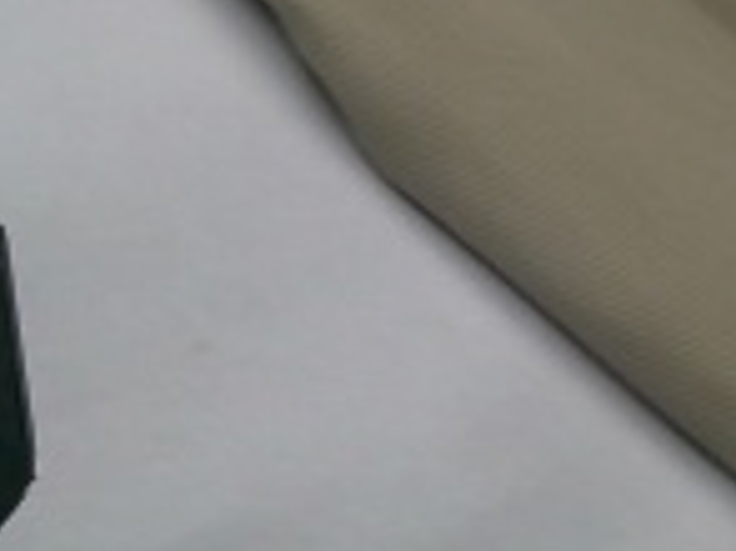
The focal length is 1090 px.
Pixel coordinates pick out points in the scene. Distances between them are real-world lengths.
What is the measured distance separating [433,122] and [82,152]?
58mm

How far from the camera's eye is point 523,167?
7.28 inches

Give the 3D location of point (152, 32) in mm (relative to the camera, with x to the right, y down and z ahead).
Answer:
(-37, -42, 190)

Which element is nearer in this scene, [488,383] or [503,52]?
[488,383]

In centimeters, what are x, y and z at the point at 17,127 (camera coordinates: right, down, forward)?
(-5.3, -2.2, 16.8)

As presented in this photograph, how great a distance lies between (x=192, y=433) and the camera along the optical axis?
0.141 metres

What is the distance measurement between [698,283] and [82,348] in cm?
9.8

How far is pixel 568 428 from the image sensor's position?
0.512 ft

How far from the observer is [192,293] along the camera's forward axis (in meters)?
0.155

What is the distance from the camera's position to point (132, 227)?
6.31 inches

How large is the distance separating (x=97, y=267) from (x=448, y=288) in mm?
51

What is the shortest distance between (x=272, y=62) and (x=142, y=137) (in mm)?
30

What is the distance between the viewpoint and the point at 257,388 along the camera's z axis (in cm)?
14.8

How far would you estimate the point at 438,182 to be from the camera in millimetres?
179

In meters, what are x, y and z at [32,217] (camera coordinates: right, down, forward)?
(-0.047, -0.008, 0.158)

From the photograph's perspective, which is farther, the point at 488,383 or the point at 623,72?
the point at 623,72

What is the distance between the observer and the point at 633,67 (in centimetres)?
21.0

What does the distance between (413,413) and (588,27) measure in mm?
102

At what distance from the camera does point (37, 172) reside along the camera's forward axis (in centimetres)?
16.3

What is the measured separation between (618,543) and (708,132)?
91mm

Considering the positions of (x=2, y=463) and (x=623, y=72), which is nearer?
(x=2, y=463)
